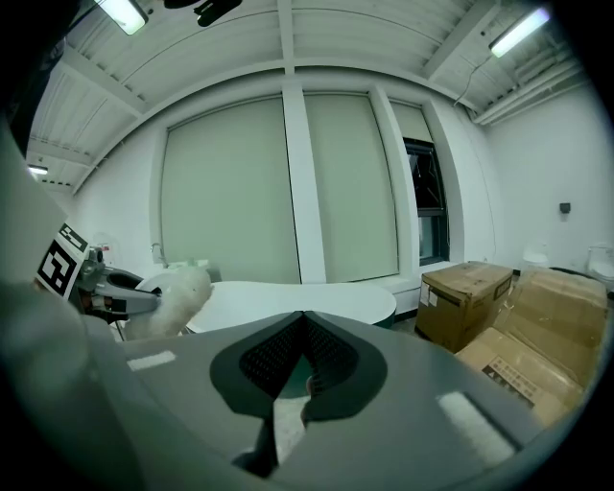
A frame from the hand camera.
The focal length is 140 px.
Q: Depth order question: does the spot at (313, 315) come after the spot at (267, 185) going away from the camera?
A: No
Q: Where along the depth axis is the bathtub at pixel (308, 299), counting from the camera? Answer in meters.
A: 1.060 m
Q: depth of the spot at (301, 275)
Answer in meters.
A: 1.137 m
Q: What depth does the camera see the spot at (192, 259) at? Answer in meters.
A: 1.022 m
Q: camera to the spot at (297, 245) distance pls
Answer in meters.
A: 1.234 m
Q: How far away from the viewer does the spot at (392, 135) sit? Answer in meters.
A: 1.048 m
